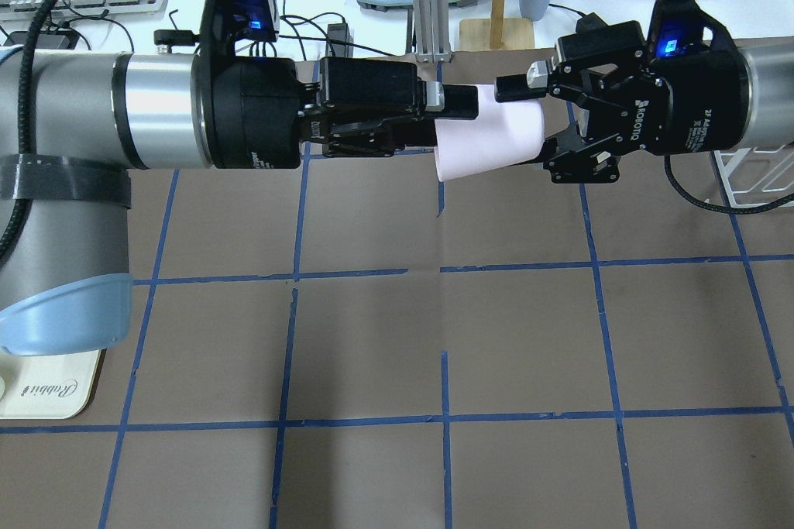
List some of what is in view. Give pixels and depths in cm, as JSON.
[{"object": "blue cup on desk", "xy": [531, 10], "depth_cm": 118.1}, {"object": "wooden mug tree stand", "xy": [495, 32], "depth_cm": 114.1}, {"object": "aluminium frame post", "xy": [431, 17], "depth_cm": 97.4}]
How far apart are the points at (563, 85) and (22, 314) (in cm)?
38.3
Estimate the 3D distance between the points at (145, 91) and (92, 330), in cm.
15.1
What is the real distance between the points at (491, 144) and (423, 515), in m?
0.530
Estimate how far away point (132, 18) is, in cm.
129.0
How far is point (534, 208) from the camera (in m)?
0.922
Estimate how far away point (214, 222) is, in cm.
94.7
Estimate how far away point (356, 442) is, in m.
0.778
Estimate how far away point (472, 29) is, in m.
1.200
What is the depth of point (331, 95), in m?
0.321
